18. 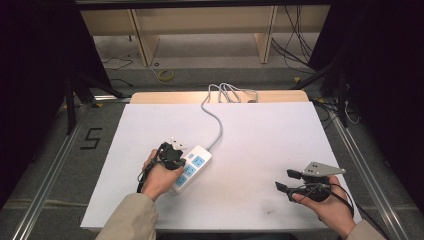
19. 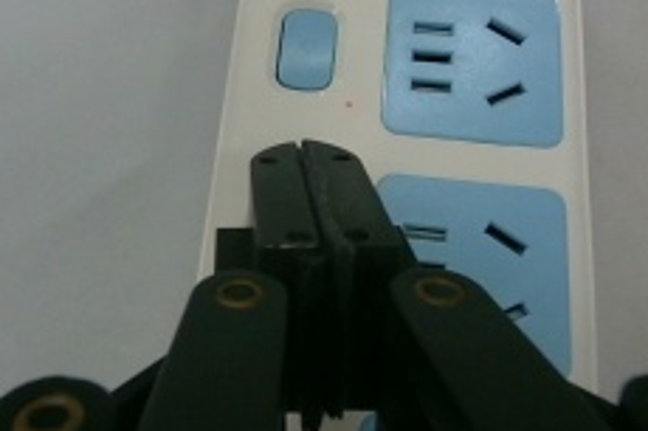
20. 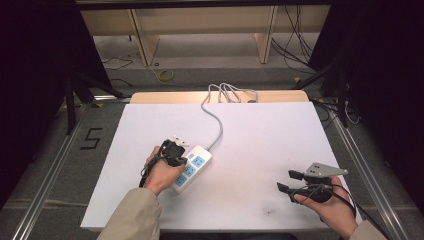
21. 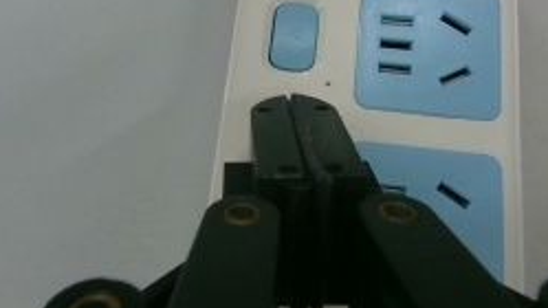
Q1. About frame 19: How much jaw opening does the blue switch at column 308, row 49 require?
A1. 1.1cm.

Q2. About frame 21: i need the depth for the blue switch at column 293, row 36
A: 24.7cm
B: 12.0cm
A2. B

